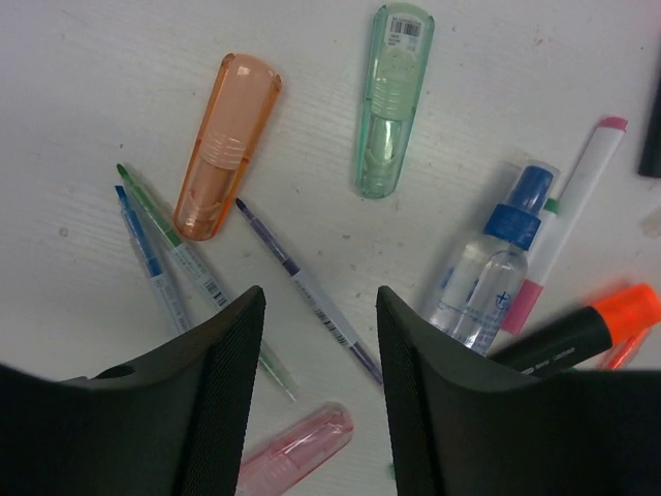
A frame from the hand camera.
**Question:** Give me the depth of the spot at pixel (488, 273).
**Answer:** It's roughly 19.1 centimeters from the lens.

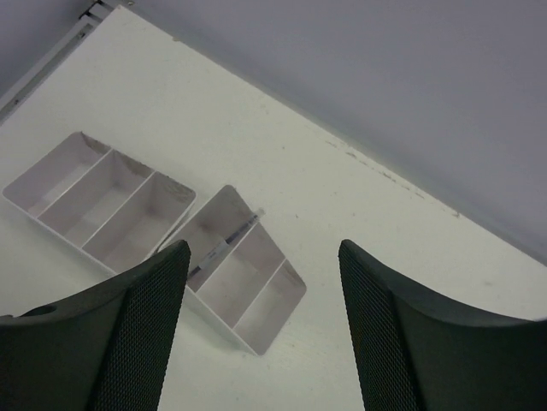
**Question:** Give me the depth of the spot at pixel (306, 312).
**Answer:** It's roughly 44.1 centimeters from the lens.

